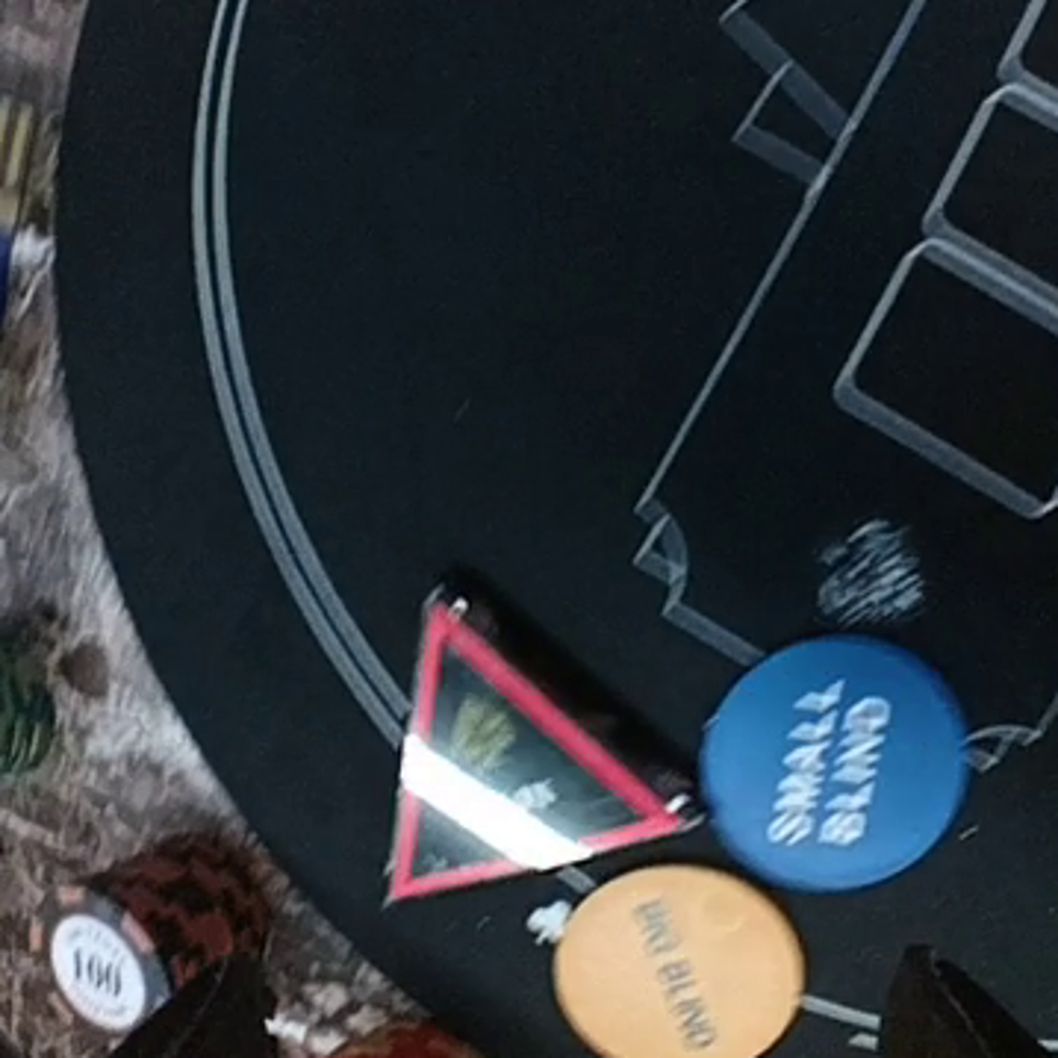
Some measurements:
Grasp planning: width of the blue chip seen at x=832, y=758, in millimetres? About 49 mm, judging by the image.
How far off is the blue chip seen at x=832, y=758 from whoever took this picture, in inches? Around 7.0 in.
